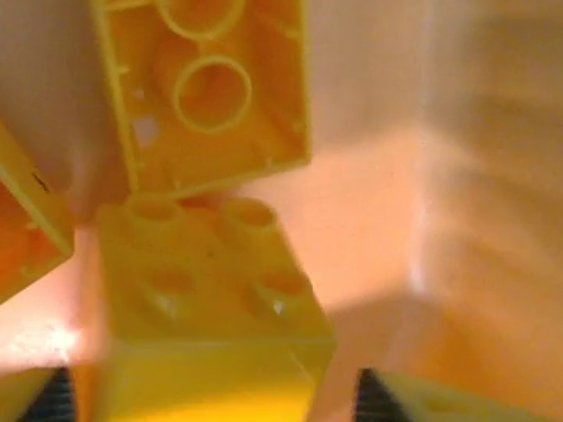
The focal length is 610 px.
**Question:** The small yellow brick located at <199, 350> stays put; if you carried the orange tray located at <551, 116> there, would you move it right or left across the image?
**Answer:** left

**Question:** Moving the orange tray located at <551, 116> toward the small yellow brick located at <199, 350>: up or down, as seen in the picture?
**Answer:** down

